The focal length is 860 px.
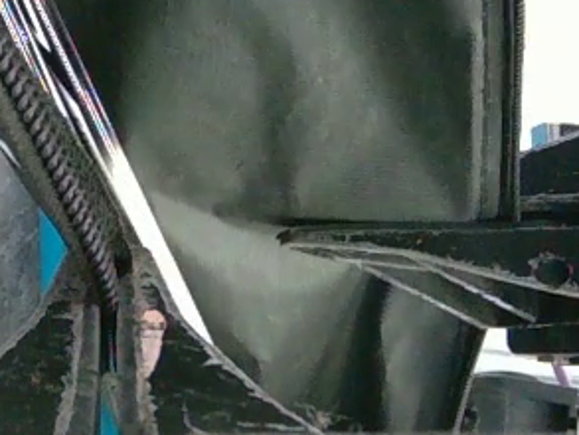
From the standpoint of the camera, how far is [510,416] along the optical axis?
0.549 meters

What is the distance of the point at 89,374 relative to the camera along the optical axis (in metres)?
0.090

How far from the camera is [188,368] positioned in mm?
91

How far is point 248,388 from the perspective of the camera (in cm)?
8.7

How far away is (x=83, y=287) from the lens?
116 millimetres

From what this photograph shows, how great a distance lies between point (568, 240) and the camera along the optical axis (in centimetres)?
22.9

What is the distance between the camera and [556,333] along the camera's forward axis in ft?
0.874
